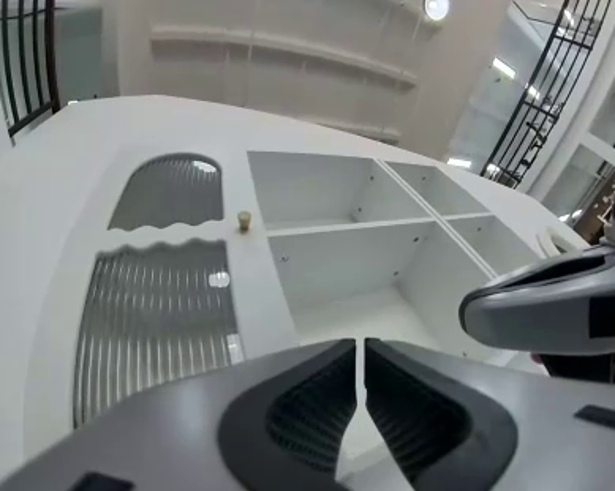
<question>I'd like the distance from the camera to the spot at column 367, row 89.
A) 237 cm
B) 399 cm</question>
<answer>B</answer>
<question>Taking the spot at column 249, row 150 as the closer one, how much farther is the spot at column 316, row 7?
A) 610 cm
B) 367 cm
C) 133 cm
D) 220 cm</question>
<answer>D</answer>
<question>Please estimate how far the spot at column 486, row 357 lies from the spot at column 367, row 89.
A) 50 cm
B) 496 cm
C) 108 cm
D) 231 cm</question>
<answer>B</answer>
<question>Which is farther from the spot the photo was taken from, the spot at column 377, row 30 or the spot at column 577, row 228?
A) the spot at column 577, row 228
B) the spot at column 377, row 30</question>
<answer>A</answer>
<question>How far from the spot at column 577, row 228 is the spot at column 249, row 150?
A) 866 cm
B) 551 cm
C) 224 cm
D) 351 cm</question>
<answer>A</answer>
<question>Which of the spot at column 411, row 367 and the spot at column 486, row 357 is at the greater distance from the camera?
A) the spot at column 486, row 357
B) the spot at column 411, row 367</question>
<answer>A</answer>
